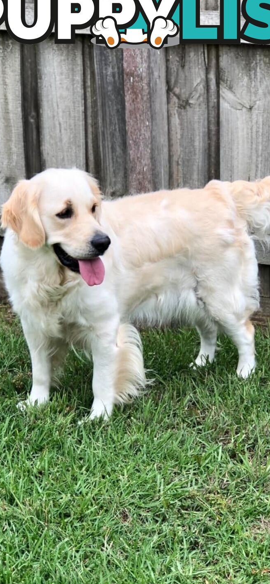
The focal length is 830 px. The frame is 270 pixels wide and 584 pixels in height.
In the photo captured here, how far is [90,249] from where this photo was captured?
3.44 metres

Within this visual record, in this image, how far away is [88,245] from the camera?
11.3ft

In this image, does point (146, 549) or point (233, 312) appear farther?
point (233, 312)

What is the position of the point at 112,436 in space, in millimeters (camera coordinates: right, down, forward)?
(-94, 614, 3485)

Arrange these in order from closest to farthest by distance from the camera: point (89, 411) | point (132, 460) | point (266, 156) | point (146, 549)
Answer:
1. point (146, 549)
2. point (132, 460)
3. point (89, 411)
4. point (266, 156)

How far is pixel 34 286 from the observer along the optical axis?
3664mm

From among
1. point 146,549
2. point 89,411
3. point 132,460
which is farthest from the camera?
point 89,411

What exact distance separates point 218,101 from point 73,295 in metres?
1.65

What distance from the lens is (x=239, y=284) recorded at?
4.28m

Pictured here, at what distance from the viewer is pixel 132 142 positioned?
4.73m

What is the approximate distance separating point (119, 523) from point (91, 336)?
42.9 inches

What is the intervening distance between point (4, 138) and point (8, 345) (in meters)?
1.52

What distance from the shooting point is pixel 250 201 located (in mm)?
4248

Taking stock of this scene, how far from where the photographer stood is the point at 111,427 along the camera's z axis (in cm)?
358

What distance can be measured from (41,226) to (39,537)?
1.30 metres

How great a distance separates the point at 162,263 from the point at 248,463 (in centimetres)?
121

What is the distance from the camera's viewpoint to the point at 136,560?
2659 mm

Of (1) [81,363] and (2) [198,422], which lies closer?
(2) [198,422]

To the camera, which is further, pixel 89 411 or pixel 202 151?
pixel 202 151

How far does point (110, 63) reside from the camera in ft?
15.4

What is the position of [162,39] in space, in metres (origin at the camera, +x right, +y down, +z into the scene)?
(0.15, -1.38, 4.63)

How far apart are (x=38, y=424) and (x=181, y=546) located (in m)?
1.00

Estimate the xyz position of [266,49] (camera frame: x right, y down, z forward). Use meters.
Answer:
(0.70, -1.29, 4.48)
